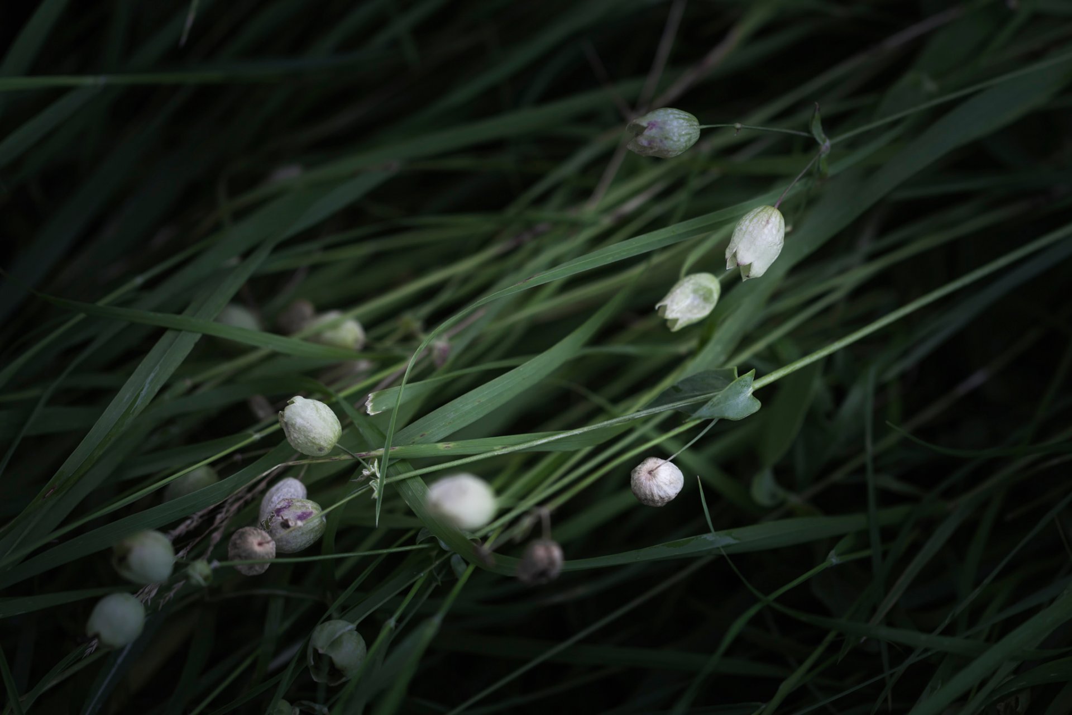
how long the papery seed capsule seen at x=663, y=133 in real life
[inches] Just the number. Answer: 0.6
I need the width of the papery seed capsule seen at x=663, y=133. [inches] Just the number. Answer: 0.4
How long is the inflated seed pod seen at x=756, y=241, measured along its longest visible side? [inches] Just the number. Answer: 0.6
